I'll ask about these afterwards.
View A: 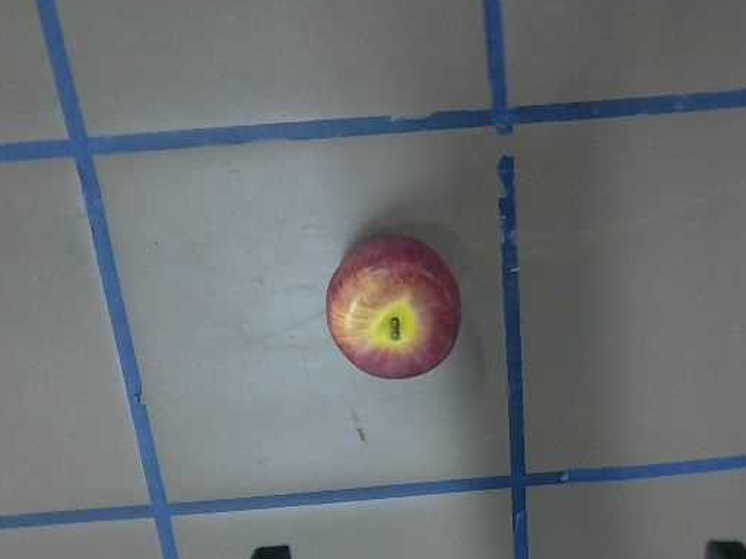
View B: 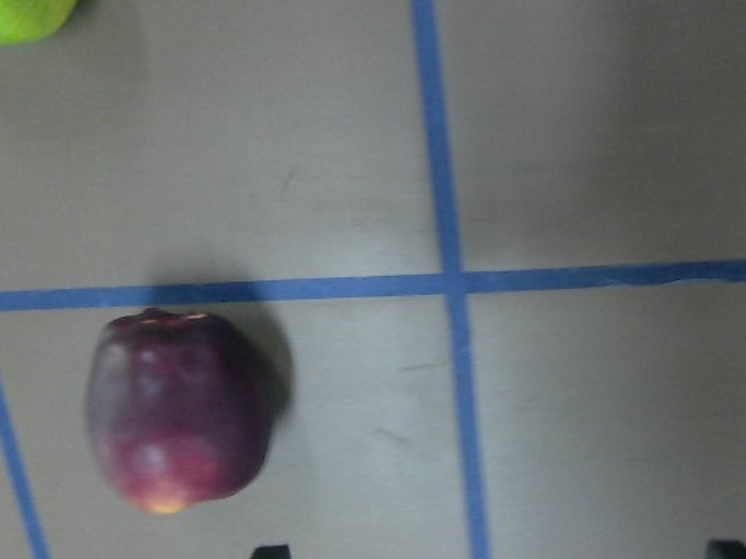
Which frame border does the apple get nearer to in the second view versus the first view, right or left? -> Left
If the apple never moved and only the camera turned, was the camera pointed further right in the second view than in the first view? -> Yes
